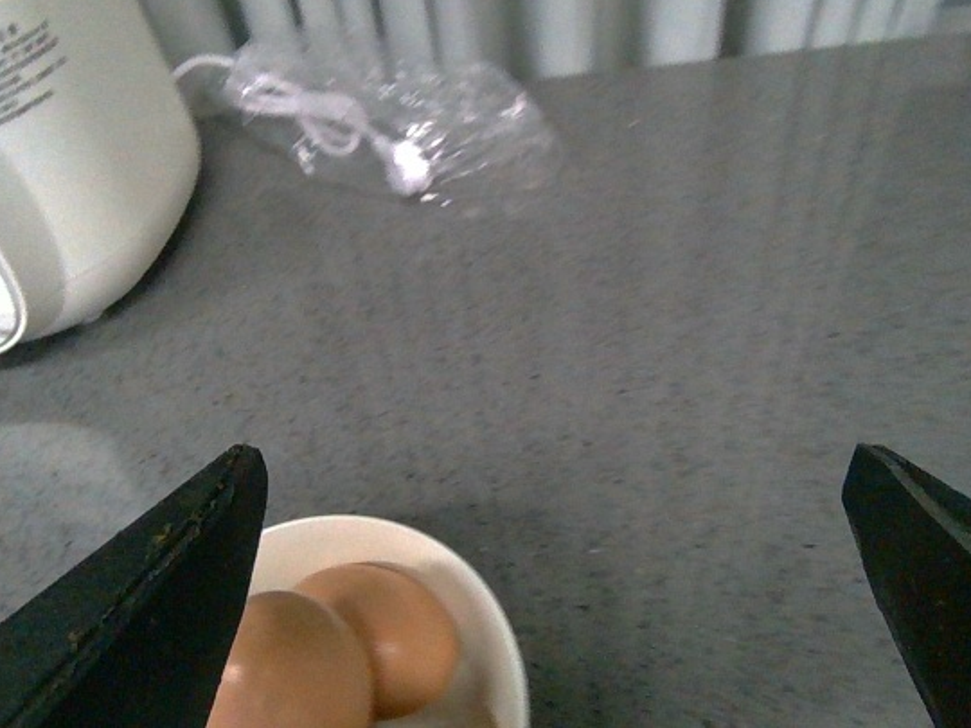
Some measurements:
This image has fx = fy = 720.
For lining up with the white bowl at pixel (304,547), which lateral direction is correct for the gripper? left
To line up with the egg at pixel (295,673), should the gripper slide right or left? left
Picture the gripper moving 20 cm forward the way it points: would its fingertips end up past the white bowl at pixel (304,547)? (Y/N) Y
